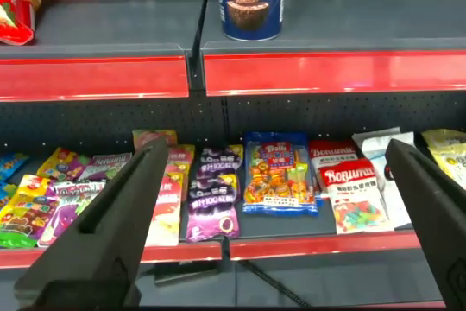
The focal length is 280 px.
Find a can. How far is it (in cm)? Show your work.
Position in the image: (251, 16)
Opposite edges: (222, 20), (281, 20)
Size in pixels = 281 − 222 = 59 px
True size ≈ 6.0 cm
Distance from the camera = focal length × true size ÷ size in pixels = 280 × 6.0 ÷ 59 = 28.5 cm
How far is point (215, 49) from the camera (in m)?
0.27
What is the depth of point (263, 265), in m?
0.91
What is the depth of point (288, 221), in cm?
59.7
